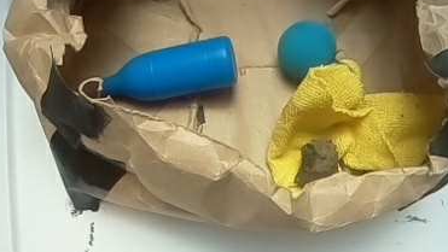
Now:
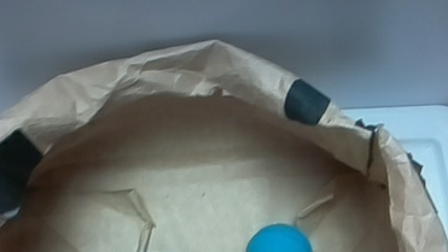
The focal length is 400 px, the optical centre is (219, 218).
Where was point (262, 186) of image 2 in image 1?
out of view
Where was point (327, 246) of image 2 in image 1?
[354, 46]
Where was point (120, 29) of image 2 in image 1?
out of view
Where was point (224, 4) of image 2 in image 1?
out of view
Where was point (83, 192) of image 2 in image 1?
[138, 4]
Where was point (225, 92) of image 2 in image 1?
out of view
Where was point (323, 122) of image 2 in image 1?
out of view
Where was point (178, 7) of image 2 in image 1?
out of view
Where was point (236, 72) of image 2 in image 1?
out of view
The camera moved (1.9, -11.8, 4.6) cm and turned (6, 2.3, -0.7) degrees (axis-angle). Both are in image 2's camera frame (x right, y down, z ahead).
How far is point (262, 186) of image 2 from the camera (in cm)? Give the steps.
In image 1: out of view, so can't triangulate
Estimated depth ~ 27.6 cm
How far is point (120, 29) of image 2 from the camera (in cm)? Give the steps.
In image 1: out of view, so can't triangulate
Estimated depth ~ 19.1 cm
